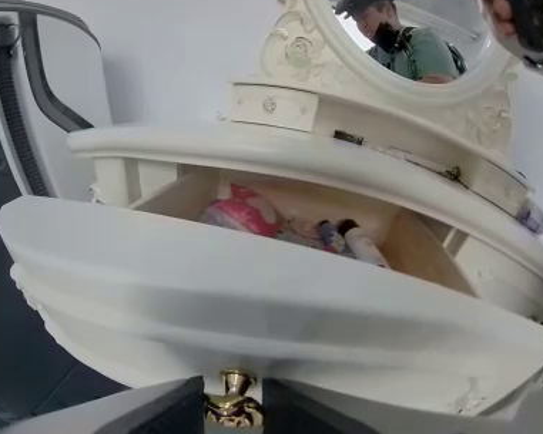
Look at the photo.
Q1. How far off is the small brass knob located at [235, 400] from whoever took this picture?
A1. ~2.8 in.

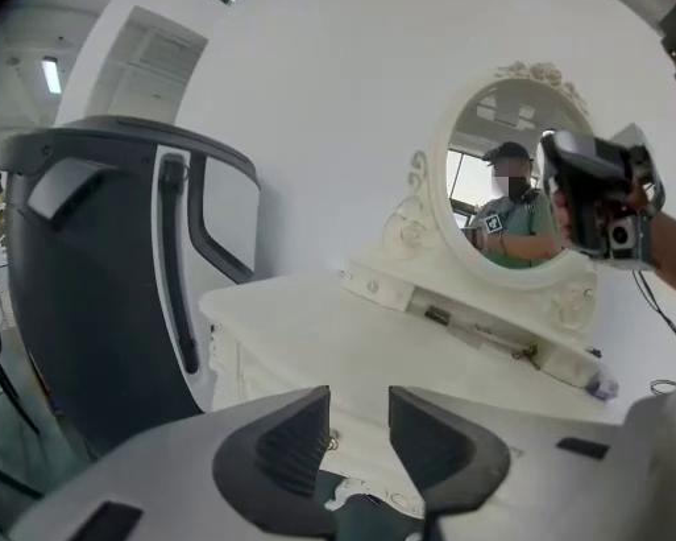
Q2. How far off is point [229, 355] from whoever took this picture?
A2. ~12.7 in.

